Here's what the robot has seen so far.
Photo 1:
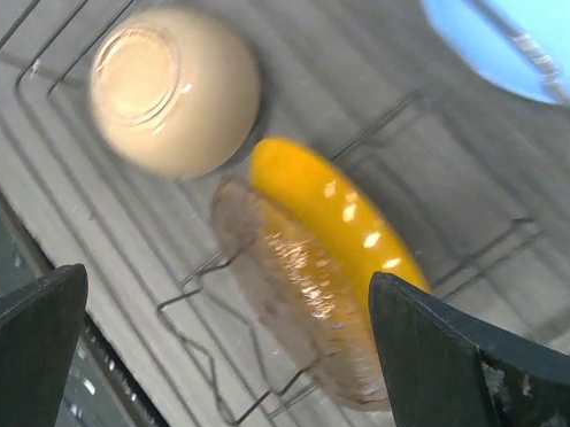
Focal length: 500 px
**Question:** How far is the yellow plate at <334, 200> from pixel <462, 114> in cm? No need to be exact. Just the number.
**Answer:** 13

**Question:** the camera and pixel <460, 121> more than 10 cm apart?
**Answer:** Yes.

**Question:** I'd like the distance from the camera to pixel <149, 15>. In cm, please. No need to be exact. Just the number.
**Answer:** 29

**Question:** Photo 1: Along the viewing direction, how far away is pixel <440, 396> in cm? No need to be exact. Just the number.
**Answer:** 10

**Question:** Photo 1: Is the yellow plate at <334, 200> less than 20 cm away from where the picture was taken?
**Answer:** No.

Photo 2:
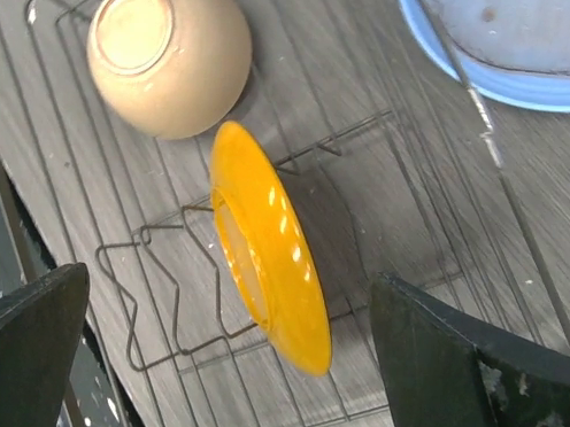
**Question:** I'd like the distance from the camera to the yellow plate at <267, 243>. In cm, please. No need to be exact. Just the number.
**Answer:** 23

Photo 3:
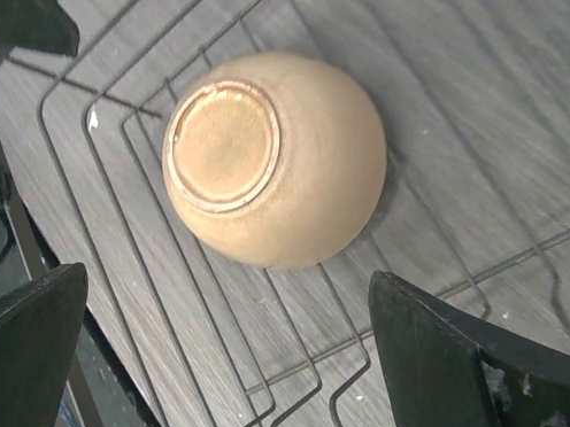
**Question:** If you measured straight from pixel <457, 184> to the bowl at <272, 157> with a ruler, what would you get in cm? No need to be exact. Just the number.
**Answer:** 11

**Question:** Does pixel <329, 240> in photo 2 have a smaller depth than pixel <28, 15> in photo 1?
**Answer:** Yes.

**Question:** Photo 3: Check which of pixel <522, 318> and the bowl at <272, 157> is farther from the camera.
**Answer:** pixel <522, 318>

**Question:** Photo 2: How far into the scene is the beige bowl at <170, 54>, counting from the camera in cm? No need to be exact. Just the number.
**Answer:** 30

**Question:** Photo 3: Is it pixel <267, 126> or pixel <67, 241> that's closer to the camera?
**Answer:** pixel <267, 126>

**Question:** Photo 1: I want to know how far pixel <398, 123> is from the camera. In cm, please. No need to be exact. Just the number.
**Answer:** 33

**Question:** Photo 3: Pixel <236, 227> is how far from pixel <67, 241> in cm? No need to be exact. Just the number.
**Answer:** 21

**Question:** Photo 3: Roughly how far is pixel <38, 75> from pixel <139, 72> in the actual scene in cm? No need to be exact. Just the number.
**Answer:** 11

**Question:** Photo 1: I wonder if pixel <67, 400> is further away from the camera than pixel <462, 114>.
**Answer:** Yes.

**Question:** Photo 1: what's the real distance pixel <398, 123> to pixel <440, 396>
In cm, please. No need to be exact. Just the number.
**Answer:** 25

